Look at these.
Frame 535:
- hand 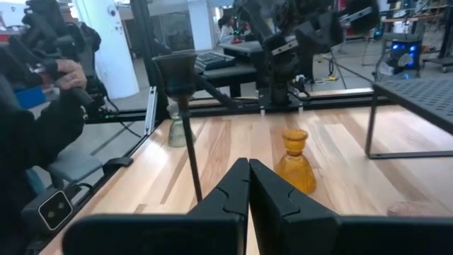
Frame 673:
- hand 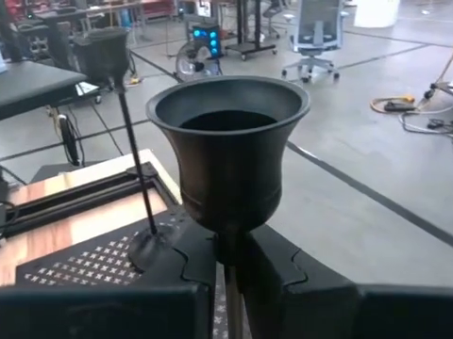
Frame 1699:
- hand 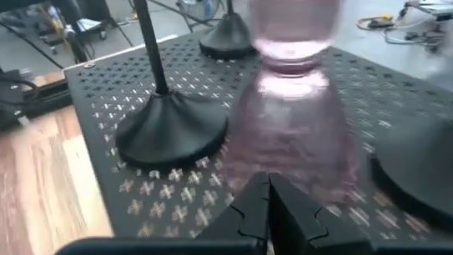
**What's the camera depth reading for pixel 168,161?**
It's about 145 millimetres away.

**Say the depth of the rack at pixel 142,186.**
140 millimetres from the camera.

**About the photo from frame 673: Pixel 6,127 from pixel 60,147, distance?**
Around 933 millimetres.

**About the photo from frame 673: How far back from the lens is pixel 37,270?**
Around 319 millimetres.

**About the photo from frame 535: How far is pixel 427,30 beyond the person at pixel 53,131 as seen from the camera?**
Pixel 427,30 sits 3127 millimetres further back.

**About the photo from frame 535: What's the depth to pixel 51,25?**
Estimated at 549 millimetres.

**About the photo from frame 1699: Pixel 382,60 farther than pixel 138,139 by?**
Approximately 2111 millimetres.

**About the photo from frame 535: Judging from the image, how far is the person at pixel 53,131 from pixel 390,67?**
It's about 3748 millimetres.

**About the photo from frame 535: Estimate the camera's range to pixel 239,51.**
Approximately 1091 millimetres.

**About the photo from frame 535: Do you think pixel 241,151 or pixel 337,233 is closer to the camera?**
Pixel 337,233 is closer.

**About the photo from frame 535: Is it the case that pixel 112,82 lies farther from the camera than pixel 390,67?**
yes

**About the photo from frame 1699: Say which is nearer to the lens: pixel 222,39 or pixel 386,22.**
I'd say pixel 222,39.

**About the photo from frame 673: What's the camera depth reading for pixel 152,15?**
It's roughly 5386 millimetres from the lens.

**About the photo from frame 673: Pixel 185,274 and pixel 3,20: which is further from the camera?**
Pixel 3,20, I'd say.

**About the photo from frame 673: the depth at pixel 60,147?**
2602 millimetres from the camera.

